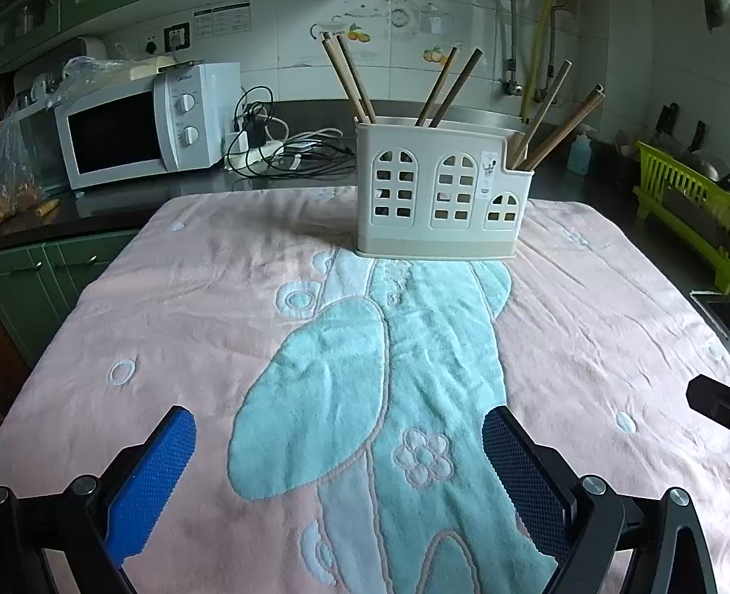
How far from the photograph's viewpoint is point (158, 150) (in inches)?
25.56

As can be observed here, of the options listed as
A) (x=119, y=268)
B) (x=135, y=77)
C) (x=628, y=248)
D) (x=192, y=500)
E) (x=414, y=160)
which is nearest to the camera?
(x=192, y=500)

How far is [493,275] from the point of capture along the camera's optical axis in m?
0.37

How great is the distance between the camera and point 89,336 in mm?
259

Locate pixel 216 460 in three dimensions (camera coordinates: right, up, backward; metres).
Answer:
(-0.089, -0.099, -0.186)

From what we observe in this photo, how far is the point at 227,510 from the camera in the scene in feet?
0.53

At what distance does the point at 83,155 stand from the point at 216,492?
0.89 meters

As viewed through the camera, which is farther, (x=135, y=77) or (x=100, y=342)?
(x=135, y=77)

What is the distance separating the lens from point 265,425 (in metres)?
0.21

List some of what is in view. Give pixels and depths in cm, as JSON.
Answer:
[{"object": "utensil holder", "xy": [437, 195], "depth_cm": 34.6}, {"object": "pink towel", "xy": [198, 305], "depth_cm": 30.4}]

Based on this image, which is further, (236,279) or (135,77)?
(135,77)

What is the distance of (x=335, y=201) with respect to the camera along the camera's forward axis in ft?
1.68

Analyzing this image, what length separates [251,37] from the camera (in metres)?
0.80

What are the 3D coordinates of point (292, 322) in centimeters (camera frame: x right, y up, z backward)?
(-6.0, -2.1, -29.2)

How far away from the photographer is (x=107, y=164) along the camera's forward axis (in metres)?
0.65

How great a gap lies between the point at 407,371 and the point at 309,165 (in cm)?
60.1

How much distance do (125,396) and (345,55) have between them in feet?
1.06

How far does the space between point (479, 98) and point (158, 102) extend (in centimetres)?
90.8
